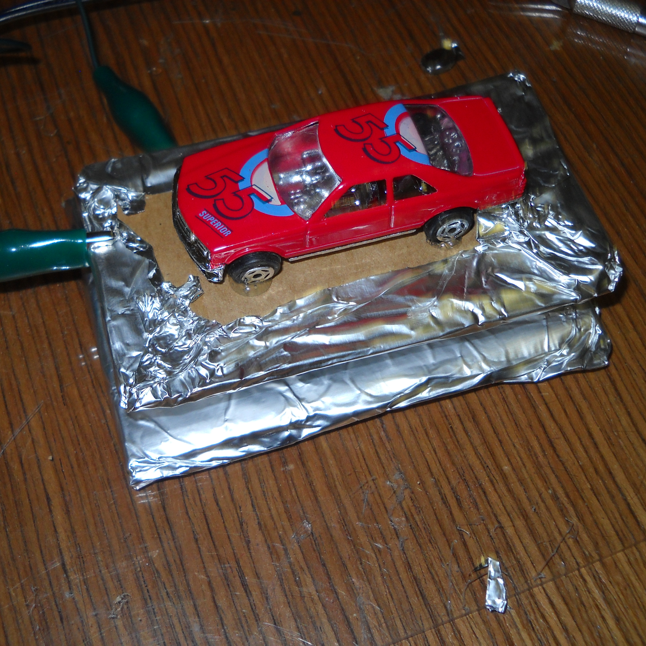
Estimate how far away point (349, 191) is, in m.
0.226
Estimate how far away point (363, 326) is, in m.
0.240
